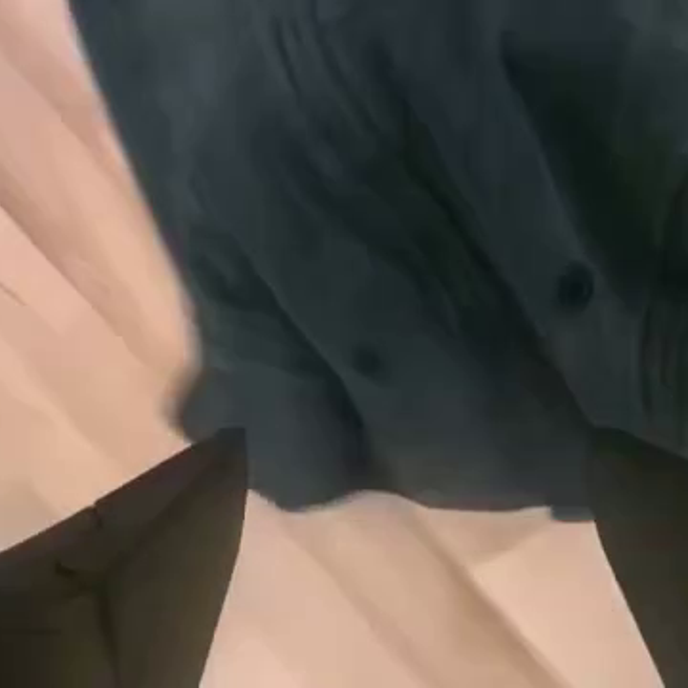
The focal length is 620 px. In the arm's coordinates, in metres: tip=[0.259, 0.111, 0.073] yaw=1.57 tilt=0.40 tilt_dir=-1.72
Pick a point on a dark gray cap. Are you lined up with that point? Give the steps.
Dark gray cap: pixel (522, 249)
Where the gripper would land: (500, 342)
Error right in the image ~ 0.005 m
Error up in the image ~ 0.026 m
Image right, in the arm's axes = (cos(yaw), sin(yaw)) = (cos(1.57), sin(1.57)) = (0.001, 1.000)
Image up, in the arm's axes = (-sin(yaw), cos(yaw)) = (-1.000, 0.001)
Move = error right * image right + error up * image up = 0.005 * (0.001, 1.000) + 0.026 * (-1.000, 0.001) = (-0.026, 0.005) m
Target = tip + move = (0.259, 0.111) + (-0.026, 0.005) = (0.233, 0.116) m
Distance to move = sqrt((-0.026)**2 + 0.005**2) = 0.026 m
Lined up (within 0.02 m)? 0.026 >= 0.02, so no
